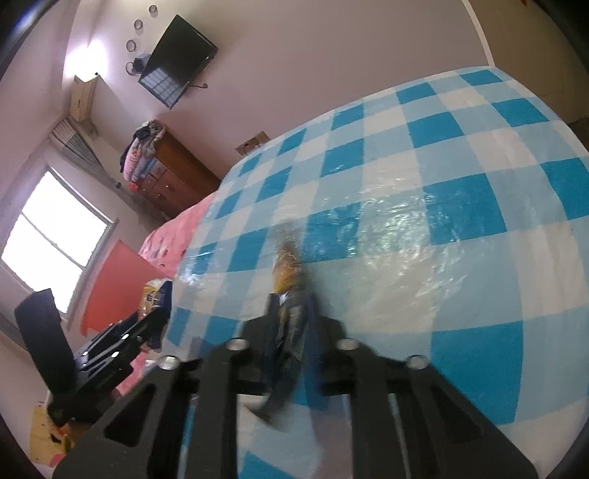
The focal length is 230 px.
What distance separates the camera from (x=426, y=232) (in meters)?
0.138

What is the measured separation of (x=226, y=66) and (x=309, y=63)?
548mm

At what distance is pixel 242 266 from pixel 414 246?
18.4 centimetres

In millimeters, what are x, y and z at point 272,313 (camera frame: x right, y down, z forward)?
(-11, 32, 100)

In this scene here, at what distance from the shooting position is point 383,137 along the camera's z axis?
22.5 cm

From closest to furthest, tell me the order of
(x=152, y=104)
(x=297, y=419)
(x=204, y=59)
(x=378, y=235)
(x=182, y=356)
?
(x=297, y=419) < (x=378, y=235) < (x=182, y=356) < (x=204, y=59) < (x=152, y=104)

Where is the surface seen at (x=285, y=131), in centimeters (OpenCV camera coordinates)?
(-7.8, -80.5, 148.4)

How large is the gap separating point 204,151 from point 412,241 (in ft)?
6.934

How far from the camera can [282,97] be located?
1.241 meters

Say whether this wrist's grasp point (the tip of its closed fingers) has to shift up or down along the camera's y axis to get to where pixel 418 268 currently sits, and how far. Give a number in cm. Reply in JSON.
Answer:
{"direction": "up", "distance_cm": 2.1}

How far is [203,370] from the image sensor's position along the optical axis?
0.203ft

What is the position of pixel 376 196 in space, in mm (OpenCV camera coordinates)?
(70, -42, 186)

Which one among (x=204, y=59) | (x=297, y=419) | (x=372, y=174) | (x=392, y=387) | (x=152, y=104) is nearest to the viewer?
(x=392, y=387)

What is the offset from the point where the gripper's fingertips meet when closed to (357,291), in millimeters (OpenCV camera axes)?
(41, -4, 21)

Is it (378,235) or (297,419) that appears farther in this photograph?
(378,235)

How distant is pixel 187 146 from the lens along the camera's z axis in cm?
182.6

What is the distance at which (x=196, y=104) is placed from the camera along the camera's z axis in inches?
54.75

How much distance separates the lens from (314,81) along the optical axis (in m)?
1.091

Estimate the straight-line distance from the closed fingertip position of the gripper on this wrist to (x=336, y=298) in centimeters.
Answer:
4.0

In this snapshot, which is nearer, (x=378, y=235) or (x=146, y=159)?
(x=378, y=235)

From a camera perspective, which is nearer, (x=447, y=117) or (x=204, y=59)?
(x=447, y=117)

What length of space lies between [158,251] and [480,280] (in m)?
1.205

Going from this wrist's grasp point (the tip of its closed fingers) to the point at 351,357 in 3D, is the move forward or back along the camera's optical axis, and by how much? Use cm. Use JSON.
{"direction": "back", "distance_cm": 5.8}

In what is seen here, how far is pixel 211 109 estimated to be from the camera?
1416mm

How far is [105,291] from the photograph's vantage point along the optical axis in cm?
27.3

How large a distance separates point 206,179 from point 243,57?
1.265 m

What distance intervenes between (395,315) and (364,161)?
164mm
